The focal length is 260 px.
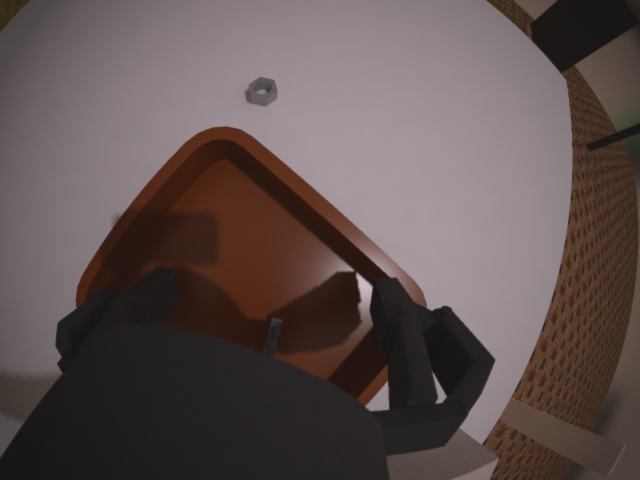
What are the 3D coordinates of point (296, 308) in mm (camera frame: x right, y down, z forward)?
(-12, 36, 133)

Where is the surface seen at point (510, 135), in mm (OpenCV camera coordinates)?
(172, -94, 180)

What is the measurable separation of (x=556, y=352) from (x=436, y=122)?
7.141 feet

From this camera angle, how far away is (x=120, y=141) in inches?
4.93

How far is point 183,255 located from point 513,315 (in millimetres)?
234

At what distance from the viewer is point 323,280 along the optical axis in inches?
5.38

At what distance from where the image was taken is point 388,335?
87 millimetres

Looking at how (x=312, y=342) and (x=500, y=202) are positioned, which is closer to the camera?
(x=312, y=342)

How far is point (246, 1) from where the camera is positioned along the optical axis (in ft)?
0.49

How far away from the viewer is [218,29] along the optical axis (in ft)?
0.47

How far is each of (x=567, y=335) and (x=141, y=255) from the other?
2426 millimetres

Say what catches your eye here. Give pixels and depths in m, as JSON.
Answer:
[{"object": "nut", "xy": [260, 86], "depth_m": 0.140}, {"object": "tray", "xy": [254, 259], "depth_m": 0.132}]

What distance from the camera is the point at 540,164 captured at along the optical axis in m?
0.19

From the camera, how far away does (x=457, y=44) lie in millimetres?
183

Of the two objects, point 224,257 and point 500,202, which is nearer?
point 224,257

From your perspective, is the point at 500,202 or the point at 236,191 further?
the point at 500,202

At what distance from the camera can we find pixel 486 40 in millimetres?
196

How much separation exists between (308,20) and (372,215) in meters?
0.16
